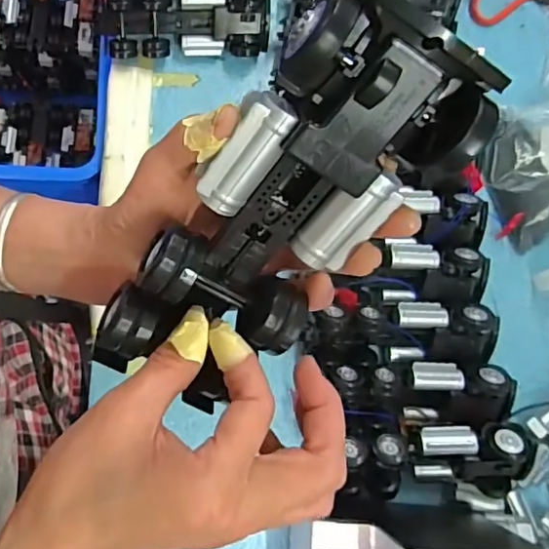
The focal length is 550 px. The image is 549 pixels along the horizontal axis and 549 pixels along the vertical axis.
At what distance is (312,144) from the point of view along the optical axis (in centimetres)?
20.6

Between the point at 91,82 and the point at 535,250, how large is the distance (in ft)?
2.334

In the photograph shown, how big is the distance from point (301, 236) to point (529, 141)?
1.770ft

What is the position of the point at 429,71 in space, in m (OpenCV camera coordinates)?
(0.052, -0.072, 0.195)

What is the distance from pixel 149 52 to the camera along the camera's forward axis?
594 millimetres

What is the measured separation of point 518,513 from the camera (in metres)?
0.622

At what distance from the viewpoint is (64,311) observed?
1.908ft

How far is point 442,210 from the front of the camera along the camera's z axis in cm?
62.0

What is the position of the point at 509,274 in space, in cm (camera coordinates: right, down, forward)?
(25.9, -0.7, 68.5)

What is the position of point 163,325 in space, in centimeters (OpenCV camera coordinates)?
(-5.2, 2.1, 24.7)

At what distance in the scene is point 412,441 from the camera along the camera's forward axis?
585 mm

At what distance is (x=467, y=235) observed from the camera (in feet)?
2.086

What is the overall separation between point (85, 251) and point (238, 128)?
0.112 metres

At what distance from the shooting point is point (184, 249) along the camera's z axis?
228 mm

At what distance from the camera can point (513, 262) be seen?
0.687 meters

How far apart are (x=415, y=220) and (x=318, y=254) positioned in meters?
0.041
